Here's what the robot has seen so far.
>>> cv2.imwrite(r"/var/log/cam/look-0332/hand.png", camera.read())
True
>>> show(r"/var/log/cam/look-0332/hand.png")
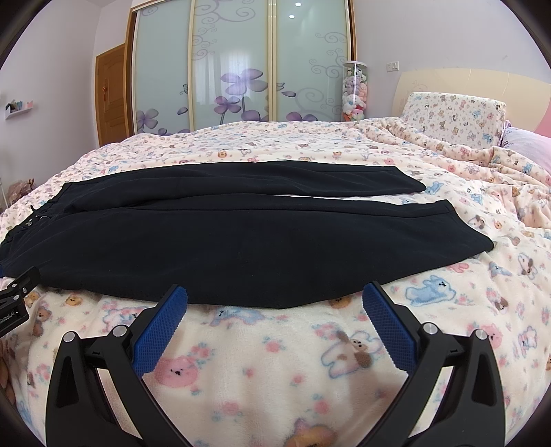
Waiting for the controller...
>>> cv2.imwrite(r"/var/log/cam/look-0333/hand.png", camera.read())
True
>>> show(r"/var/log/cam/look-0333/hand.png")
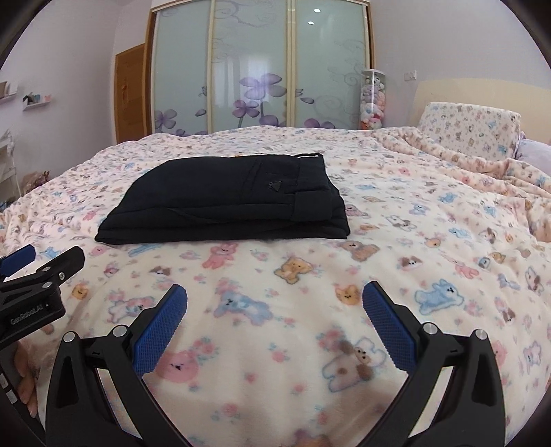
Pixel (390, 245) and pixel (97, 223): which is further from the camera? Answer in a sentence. I'd go with pixel (97, 223).
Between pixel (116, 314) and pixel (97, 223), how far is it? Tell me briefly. About 0.221 m.
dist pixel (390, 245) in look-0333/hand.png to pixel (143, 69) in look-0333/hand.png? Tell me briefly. Roughly 2.770 m in a straight line.
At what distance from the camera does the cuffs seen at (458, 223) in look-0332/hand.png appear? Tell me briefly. About 0.230 m.
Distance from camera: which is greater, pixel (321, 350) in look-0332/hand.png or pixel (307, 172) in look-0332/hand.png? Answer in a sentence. Pixel (307, 172) in look-0332/hand.png is further.
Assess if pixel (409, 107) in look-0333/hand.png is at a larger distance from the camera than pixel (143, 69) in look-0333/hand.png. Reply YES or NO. NO
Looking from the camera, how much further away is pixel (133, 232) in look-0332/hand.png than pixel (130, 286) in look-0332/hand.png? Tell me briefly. by 0.070 m
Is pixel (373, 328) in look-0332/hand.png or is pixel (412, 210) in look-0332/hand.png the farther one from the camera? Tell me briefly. Farther: pixel (412, 210) in look-0332/hand.png
